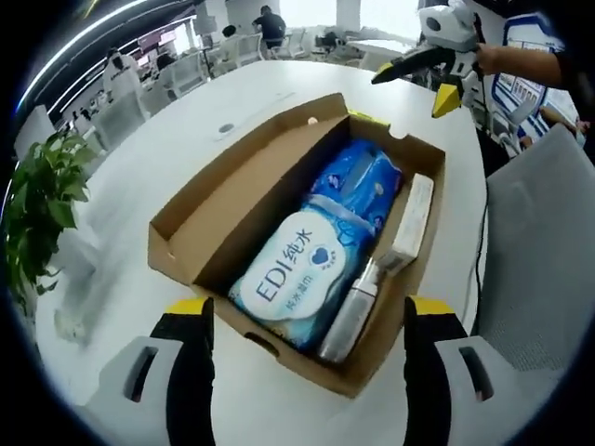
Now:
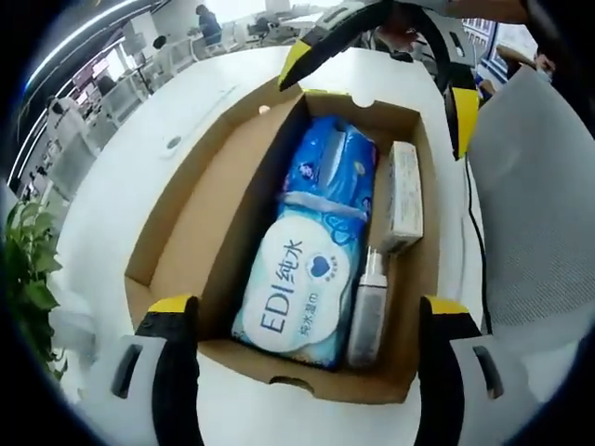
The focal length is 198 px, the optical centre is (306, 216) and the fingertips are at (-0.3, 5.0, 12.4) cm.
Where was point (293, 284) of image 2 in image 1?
[294, 264]
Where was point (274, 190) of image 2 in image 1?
[302, 189]
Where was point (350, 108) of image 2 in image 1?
[384, 136]
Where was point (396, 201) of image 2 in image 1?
[402, 222]
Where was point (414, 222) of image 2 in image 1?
[412, 243]
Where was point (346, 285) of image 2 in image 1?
[337, 278]
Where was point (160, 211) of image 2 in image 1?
[197, 182]
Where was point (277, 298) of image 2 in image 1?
[277, 272]
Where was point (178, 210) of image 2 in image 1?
[214, 187]
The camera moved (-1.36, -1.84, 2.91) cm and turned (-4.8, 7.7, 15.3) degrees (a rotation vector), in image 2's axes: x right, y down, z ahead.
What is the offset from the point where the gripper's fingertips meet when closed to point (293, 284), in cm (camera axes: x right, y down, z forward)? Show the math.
Match in image 1: (294, 264)
Lens distortion: small
With the camera's turn undone = (294, 264) rotated by (4.8, -7.7, -15.3) degrees = (279, 252)
Shift in y = 252 - 284 = -32 px
Pixels from centre = 252 - 216 = 36 px
Depth = (focal length × move down - pixels from centre × move ahead) / shift = (198 × (-1.84) - 36 × 2.91) / (-32) = (-364.32 - 104.76) / (-32) = -469.08 / (-32) = 14.7 cm
Right of the camera ≈ -1.0 cm
Down from the camera ≈ 5.3 cm
From the fingertips = (right, down, depth) - fingertips = (-1.0, 5.3, 14.7) - (-0.3, 5.0, 12.4) = (-0.7, 0.3, 2.3) cm
Would closing now pinch that exact spot? no
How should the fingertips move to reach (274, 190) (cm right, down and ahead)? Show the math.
Match in image 1: (302, 189)
Lens distortion: too large to triangulate
Estimated depth ≈ 19.3 cm
Right of the camera = (x - centre x) × depth / focal length = (274 - 306) × 19.3 / 198 = -3.1 cm
Down from the camera = (y - centre y) × depth / focal length = (190 - 216) × 19.3 / 198 = -2.5 cm
From the fingertips = (right, down, depth) - fingertips = (-3.1, -2.5, 19.3) - (-0.3, 5.0, 12.4) = (-2.8, -7.5, 6.9) cm
Would closing now pinch that exact spot? no
